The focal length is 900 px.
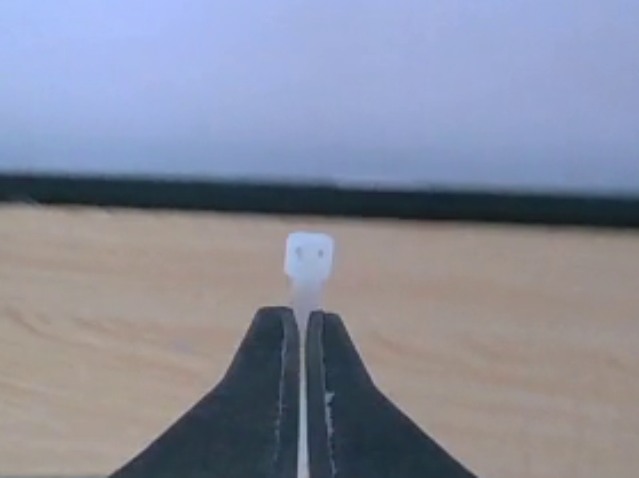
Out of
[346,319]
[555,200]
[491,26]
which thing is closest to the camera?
[491,26]

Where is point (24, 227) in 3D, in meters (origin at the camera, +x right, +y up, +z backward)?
(-0.166, 0.007, -0.508)

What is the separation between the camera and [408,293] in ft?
1.483

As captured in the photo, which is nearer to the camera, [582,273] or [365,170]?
[582,273]

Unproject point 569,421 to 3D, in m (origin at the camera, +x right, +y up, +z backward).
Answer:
(0.112, -0.082, -0.404)

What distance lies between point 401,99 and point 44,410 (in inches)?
9.40

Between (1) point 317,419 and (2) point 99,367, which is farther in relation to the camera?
(2) point 99,367

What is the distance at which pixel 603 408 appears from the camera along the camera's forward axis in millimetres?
406

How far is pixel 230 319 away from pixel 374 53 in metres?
0.151

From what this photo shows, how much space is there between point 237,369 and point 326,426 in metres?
0.022

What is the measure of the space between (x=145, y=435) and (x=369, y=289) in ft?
0.428

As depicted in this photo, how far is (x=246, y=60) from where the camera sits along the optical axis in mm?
456

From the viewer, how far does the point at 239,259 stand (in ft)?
1.564

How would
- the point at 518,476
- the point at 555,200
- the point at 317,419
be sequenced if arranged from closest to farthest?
the point at 317,419 < the point at 518,476 < the point at 555,200

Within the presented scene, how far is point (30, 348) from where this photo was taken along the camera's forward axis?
1.522ft

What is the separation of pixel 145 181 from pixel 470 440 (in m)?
0.248

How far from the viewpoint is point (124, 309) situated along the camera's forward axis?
469mm

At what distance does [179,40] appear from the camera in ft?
1.470

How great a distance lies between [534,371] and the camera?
42.0 centimetres

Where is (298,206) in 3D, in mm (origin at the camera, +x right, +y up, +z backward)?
(-11, 18, -495)

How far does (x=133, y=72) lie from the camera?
1.547ft

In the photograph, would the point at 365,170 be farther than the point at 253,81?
Yes

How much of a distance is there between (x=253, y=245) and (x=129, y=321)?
0.246 feet
